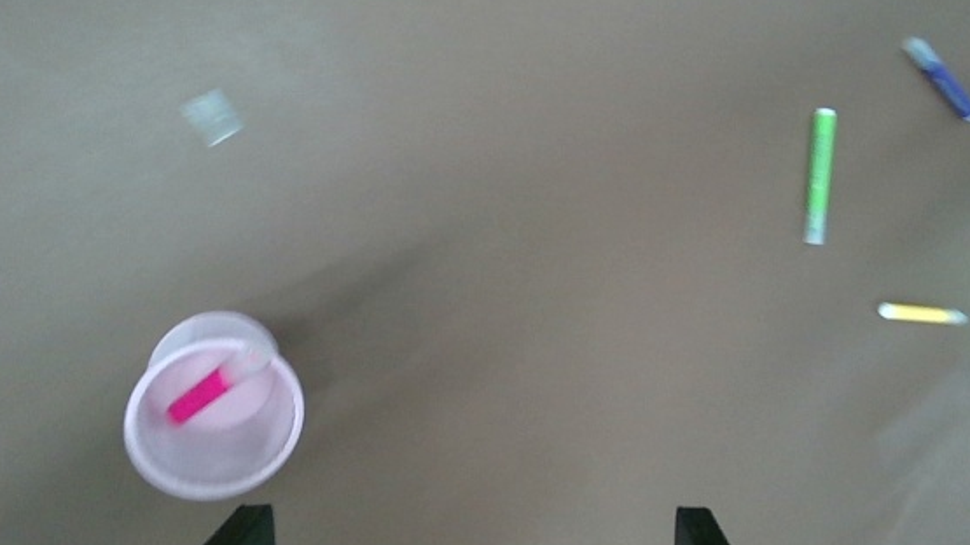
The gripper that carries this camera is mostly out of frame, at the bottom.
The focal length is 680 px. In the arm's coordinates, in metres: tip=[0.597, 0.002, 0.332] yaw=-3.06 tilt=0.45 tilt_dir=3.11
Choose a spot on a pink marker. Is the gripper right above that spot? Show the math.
Pink marker: pixel (201, 395)
Where the gripper would land: (294, 296)
Gap right in the picture ≈ -0.064 m
Gap up in the picture ≈ -0.049 m
Picture right, in the arm's axes = (cos(yaw), sin(yaw)) = (cos(-3.06), sin(-3.06)) = (-0.997, -0.082)
Picture up, in the arm's axes = (-sin(yaw), cos(yaw)) = (0.082, -0.997)
Move = gap right × picture right + gap up × picture up = -0.064 × (-0.997, -0.082) + (-0.049) × (0.082, -0.997) = (0.060, 0.054) m
Target = tip + move = (0.597, 0.002) + (0.060, 0.054) = (0.657, 0.056) m
Length of the move = √(0.060² + 0.054²) = 0.081 m
Lined up (within 0.02 m)? 0.081 ≥ 0.02, so no
